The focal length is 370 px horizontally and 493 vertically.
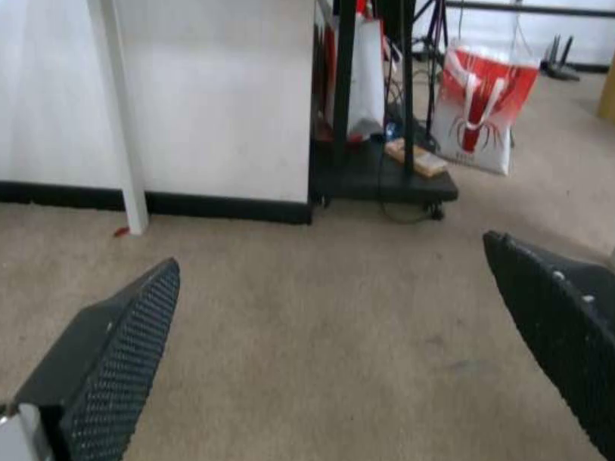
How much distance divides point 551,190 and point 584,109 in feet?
3.778

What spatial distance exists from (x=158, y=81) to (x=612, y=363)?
0.923 m

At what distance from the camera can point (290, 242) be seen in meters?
0.924

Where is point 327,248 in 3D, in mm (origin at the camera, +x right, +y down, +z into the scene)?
(52, 35, 918)

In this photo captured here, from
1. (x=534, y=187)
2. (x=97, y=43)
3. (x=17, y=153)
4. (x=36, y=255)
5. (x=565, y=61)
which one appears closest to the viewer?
(x=97, y=43)

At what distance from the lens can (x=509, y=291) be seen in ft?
0.347

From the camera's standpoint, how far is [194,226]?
948 millimetres

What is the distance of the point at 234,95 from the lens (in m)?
0.864

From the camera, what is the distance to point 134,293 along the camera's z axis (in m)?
0.094

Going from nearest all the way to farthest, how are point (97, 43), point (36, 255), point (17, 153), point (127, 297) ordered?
point (127, 297) < point (97, 43) < point (36, 255) < point (17, 153)

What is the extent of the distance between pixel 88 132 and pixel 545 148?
5.497 ft

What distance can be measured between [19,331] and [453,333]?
0.824 metres

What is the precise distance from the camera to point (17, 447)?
6.0 cm

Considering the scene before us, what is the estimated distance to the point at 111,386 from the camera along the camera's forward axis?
0.080m

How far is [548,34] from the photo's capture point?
2.746 meters

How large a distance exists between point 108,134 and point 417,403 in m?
0.841

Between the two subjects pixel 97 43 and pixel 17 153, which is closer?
pixel 97 43

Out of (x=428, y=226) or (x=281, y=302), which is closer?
(x=281, y=302)

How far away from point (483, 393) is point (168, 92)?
808 millimetres

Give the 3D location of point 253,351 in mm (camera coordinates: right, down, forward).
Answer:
(-96, 166, 667)

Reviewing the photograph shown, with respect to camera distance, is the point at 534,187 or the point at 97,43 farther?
the point at 534,187

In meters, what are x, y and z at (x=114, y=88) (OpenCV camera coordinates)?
(-0.405, -0.224, 0.765)

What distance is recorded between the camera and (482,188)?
4.026 ft
